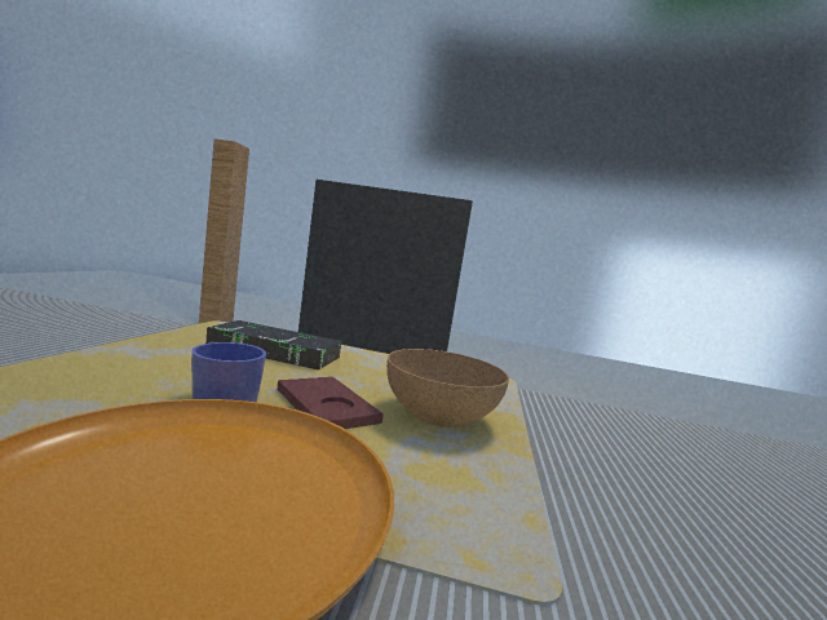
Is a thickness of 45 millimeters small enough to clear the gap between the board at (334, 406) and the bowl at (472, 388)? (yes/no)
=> No.
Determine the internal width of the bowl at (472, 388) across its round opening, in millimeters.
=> 120
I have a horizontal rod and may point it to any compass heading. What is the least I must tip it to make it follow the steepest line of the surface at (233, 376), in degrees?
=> 86
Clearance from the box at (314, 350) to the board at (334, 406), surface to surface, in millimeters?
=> 51
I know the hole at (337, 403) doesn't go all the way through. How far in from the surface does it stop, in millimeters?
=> 5
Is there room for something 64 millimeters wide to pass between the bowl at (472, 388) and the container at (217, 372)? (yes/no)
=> Yes.
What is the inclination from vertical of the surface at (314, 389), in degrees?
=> 90
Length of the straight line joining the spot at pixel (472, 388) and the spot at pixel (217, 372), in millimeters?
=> 216
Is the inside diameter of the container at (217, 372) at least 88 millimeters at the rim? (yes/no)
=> No.
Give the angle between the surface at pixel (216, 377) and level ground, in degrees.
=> 86
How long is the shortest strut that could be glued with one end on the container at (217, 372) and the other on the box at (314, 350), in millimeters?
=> 110
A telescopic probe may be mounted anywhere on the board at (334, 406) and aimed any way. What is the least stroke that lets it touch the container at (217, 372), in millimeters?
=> 26
